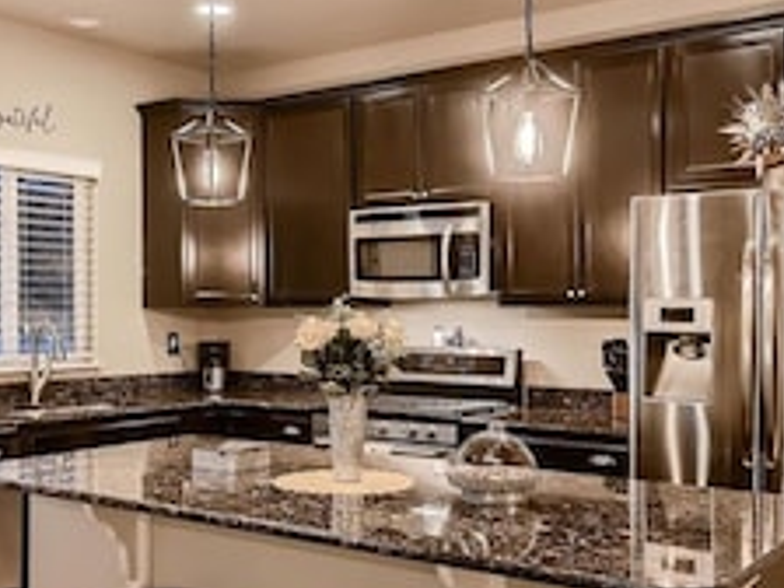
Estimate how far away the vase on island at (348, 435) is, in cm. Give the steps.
Opposite edges: (347, 388), (347, 482)
True span: about 25.1 cm
Span in pixels = 482 - 388 = 94 px
Focal length: about 1070 px
Depth = focal length * true span / span in pixels = 1070 * 25.1 / 94 = 285.7 cm
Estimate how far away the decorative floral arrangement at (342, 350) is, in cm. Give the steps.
Opposite edges: (295, 342), (401, 343)
True span: about 27.7 cm
Span in pixels = sqrt((401 - 295)^2 + (343 - 342)^2) = 106 px
Depth = focal length * true span / span in pixels = 1070 * 27.7 / 106 = 279.6 cm
